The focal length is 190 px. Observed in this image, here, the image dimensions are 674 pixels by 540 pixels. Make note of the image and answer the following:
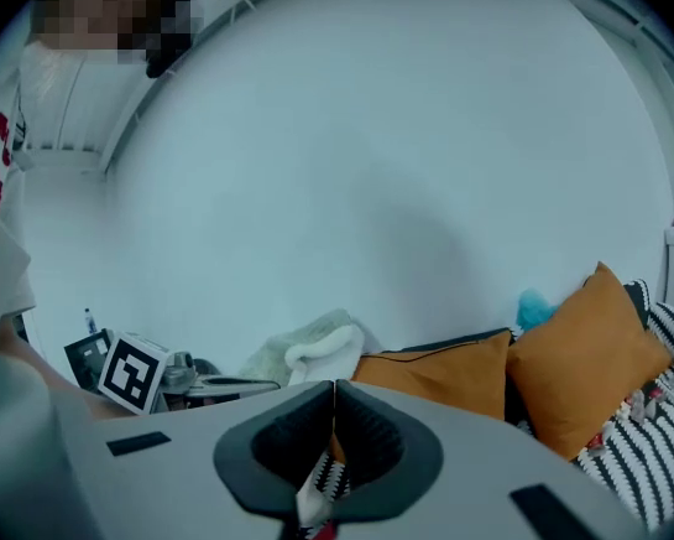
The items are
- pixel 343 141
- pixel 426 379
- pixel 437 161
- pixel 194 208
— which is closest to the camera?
pixel 426 379

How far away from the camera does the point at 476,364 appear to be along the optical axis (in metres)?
0.34

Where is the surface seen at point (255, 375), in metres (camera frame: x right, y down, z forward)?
(-0.261, 0.334, 0.510)

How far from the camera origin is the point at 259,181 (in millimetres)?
674

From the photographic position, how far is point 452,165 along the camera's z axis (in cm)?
48.8

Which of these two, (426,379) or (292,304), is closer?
(426,379)

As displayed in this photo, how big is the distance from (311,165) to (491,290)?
2.372 ft

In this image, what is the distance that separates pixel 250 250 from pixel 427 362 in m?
0.73

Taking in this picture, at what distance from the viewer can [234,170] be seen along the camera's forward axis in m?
0.70

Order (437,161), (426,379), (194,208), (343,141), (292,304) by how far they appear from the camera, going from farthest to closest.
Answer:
1. (194,208)
2. (292,304)
3. (343,141)
4. (437,161)
5. (426,379)

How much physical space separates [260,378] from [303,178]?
67.6cm

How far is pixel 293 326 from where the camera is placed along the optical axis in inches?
27.55

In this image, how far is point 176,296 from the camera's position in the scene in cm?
94.3

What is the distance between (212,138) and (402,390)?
1.27 metres

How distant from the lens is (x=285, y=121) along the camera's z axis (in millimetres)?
615

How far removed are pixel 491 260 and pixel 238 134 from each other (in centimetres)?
108.7

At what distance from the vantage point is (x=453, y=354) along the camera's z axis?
0.40m

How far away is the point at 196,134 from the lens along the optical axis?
2.476ft

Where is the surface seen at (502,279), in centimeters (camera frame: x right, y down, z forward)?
(52.2, 1.9, 48.0)

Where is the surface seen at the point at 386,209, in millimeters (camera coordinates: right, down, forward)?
(152, -186, 560)

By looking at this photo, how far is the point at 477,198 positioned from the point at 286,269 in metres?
0.68

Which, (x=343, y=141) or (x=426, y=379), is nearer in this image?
(x=426, y=379)
